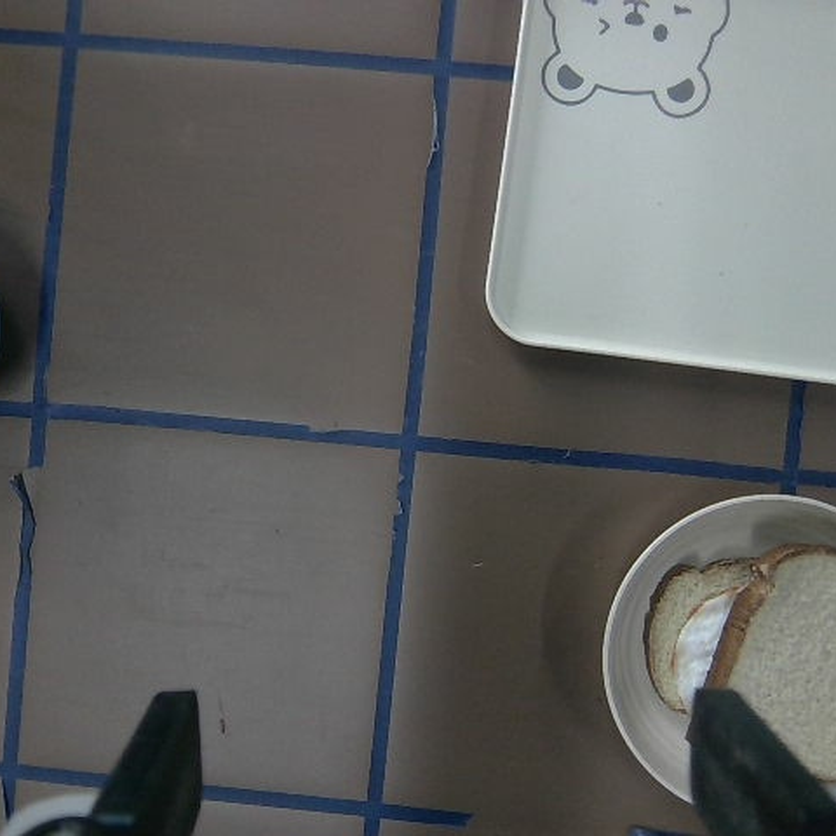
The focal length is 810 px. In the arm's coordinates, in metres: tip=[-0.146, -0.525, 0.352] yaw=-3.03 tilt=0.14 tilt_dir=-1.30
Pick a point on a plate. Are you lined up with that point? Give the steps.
Plate: pixel (744, 526)
Going straight down, the gripper lands at: (413, 526)
Error right in the picture ~ 0.206 m
Error up in the picture ~ -0.002 m
Picture right, in the arm's axes = (cos(yaw), sin(yaw)) = (cos(-3.03), sin(-3.03)) = (-0.994, -0.111)
Picture up, in the arm's axes = (-sin(yaw), cos(yaw)) = (0.111, -0.994)
Move = error right * picture right + error up * picture up = 0.206 * (-0.994, -0.111) + (-0.002) * (0.111, -0.994) = (-0.205, -0.021) m
Goal = tip + move = (-0.146, -0.525) + (-0.205, -0.021) = (-0.351, -0.546) m
Length of the move = sqrt((-0.205)**2 + (-0.021)**2) = 0.206 m
Lined up (within 0.02 m)? 0.206 >= 0.02, so no
